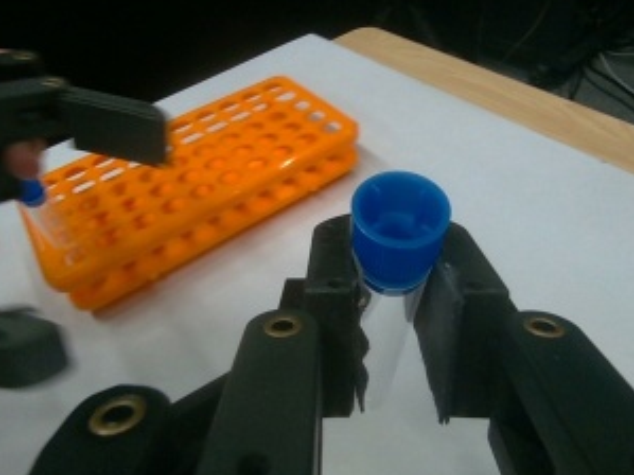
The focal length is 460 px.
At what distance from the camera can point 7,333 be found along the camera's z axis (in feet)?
0.357

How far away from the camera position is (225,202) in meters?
0.322

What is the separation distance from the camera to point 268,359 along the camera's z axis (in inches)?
2.52

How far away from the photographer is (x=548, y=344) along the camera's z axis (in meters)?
0.064

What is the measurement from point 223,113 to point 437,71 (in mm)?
279

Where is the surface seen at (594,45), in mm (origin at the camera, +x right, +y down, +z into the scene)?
(995, -688, 1579)

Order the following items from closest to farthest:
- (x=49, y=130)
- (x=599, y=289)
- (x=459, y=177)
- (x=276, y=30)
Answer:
(x=49, y=130), (x=599, y=289), (x=459, y=177), (x=276, y=30)

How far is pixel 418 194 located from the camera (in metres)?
0.084

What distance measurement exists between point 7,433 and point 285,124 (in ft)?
0.901

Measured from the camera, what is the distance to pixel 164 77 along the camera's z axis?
3.548 feet

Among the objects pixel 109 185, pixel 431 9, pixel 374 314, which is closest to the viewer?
pixel 374 314

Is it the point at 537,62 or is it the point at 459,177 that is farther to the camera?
the point at 537,62

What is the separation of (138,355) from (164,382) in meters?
0.029

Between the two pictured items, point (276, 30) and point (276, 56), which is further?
point (276, 30)

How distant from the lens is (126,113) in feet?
0.586

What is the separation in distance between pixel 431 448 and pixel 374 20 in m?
1.561

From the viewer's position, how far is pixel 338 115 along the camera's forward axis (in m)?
0.372

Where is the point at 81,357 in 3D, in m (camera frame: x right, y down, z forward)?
(-0.151, 0.077, 0.304)

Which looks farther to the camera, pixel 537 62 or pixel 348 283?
pixel 537 62

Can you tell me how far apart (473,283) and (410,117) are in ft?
1.280

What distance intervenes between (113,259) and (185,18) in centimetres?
94.4

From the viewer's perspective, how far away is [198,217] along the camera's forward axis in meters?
0.316

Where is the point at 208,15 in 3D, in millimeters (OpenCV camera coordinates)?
(-260, -536, 1116)
